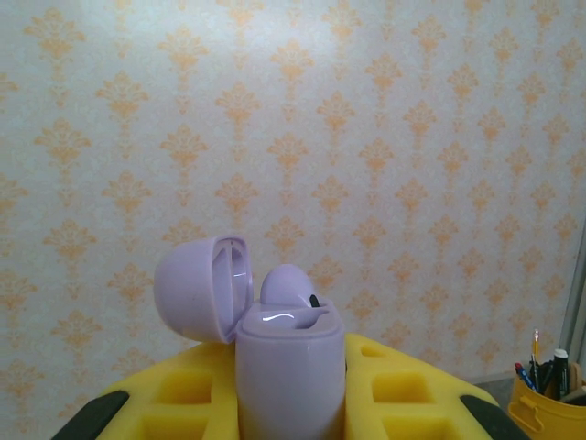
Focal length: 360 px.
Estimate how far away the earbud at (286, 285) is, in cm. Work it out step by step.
True span ~ 1.2 cm
Endpoints: (262, 285), (312, 285)
Span in pixels = 312 - 262 = 50 px
Depth = focal length * true span / span in pixels = 360 * 1.2 / 50 = 8.6 cm
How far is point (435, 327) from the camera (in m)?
0.656
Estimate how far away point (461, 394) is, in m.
0.061
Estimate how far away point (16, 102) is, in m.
0.416
